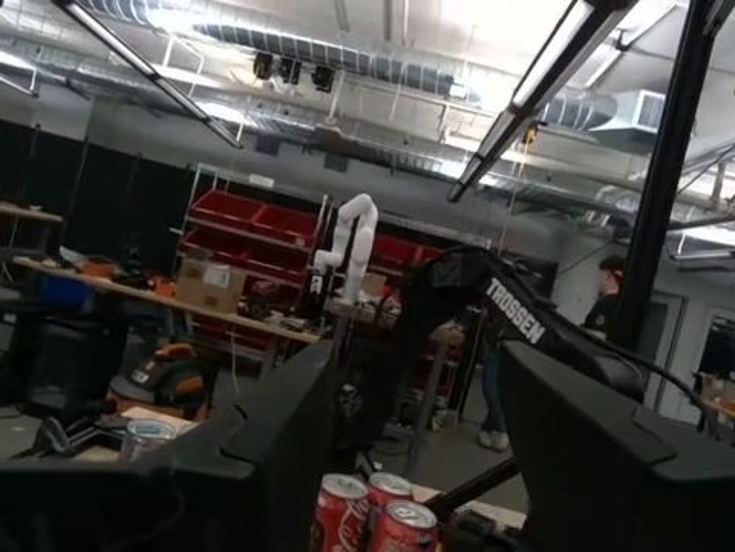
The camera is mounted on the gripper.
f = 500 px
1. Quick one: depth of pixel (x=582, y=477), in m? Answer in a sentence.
As far as I can tell, pixel (x=582, y=477) is 0.07 metres from the camera.
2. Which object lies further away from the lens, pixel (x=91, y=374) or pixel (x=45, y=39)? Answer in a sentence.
Of the two, pixel (x=91, y=374) and pixel (x=45, y=39), the farther is pixel (x=45, y=39).
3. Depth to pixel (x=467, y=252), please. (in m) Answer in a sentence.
Pixel (x=467, y=252) appears at a camera distance of 0.57 metres.
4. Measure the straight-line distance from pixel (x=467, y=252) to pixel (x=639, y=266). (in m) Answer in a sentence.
distance from pixel (x=467, y=252) to pixel (x=639, y=266) is roughly 0.22 metres
